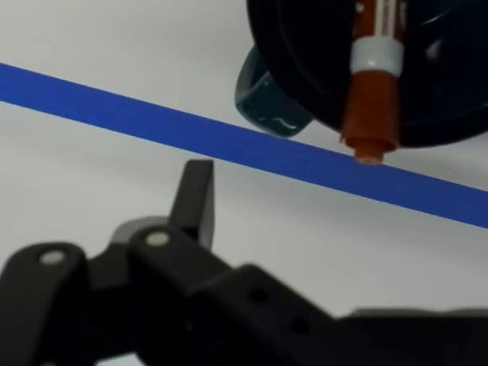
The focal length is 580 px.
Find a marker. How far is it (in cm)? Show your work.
Pixel: (378, 26)
Endpoints: (353, 22), (404, 25)
Apparent size = √((404 - 353)² + (25 - 22)²) = 51 px
True size ≈ 1.7 cm
Distance from the camera = focal length × true size / apparent size = 580 × 1.7 / 51 = 19.3 cm
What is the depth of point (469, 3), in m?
0.24
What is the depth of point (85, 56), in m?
0.30
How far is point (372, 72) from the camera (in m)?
0.19
